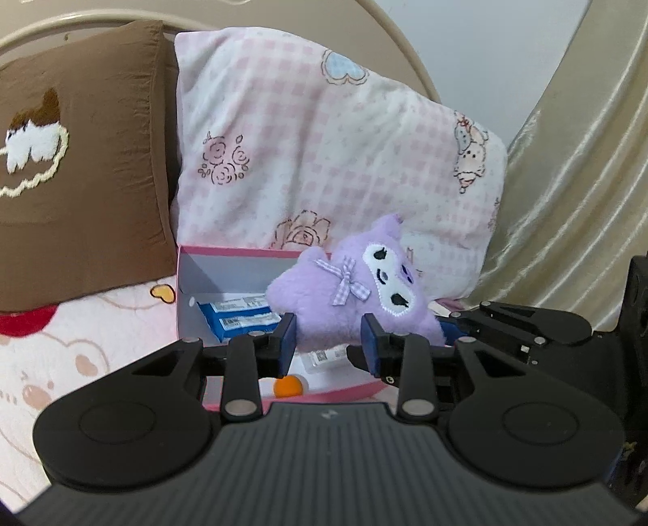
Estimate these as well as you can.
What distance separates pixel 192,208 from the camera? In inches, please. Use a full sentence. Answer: In this image, the depth of pixel 192,208 is roughly 15.7 in.
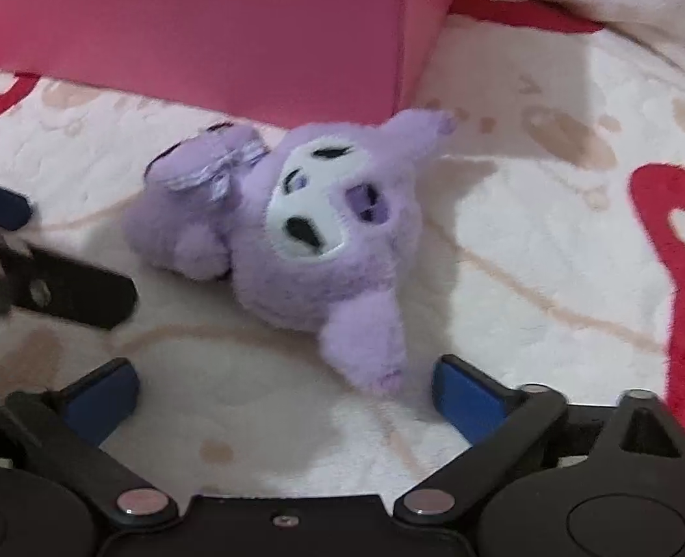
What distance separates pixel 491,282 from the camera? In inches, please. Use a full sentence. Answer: In this image, the depth of pixel 491,282 is roughly 6.4 in.
